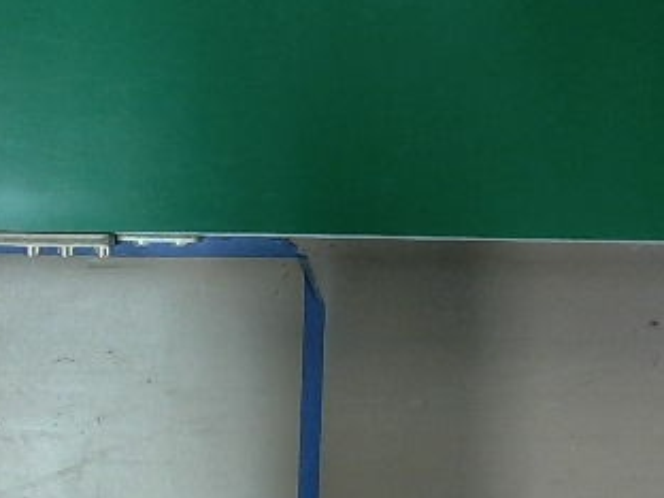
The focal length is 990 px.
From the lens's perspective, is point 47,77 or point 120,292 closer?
point 47,77

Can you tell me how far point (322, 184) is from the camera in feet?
1.286

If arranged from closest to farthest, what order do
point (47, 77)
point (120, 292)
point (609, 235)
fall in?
point (47, 77), point (609, 235), point (120, 292)

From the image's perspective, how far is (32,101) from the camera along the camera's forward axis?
0.379 meters

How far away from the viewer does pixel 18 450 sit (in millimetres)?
457

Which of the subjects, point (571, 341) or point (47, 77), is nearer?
point (47, 77)

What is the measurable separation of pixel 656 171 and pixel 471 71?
8.3 centimetres

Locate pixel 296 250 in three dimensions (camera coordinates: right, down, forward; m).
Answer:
(-0.017, 0.001, 0.461)

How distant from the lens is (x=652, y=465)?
487 millimetres

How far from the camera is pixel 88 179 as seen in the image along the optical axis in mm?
382

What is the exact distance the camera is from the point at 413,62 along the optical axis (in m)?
0.393

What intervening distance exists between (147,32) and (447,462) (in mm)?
245

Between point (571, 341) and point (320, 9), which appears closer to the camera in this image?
point (320, 9)

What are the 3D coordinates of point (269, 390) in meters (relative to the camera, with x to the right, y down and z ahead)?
(-0.030, 0.067, 0.466)

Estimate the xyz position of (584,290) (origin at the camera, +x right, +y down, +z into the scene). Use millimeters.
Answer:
(117, 20, 476)

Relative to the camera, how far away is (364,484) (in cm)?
47.4

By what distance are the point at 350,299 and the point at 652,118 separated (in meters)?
0.151

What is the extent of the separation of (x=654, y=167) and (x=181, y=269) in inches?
8.14

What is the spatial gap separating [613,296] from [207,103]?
0.713 ft

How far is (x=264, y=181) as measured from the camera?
0.390 meters

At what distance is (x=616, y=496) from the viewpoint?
48.6cm

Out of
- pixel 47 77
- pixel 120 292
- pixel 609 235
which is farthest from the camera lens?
pixel 120 292

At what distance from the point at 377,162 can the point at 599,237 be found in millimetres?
92
